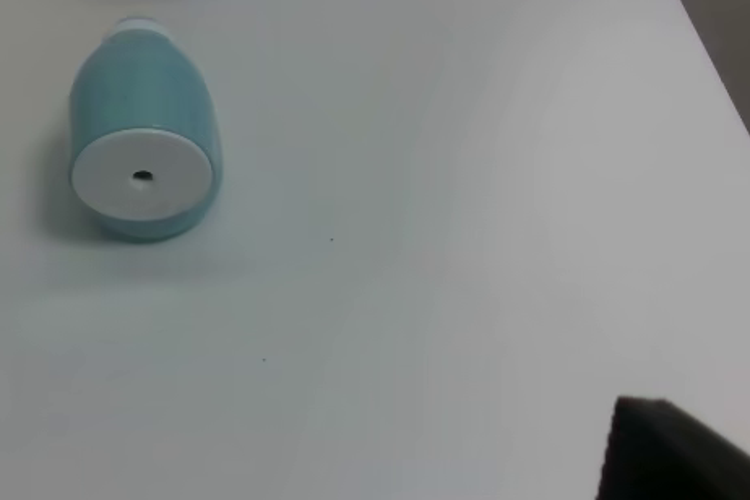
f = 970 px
Question: Sorting the image centre and the sharpener by x ascending, which comes first, the centre or the object?
Answer: the object

Question: If the image is split into two equal columns numbered 0 and 1 from the right, which holds the sharpener, column 0 or column 1?
Answer: column 1

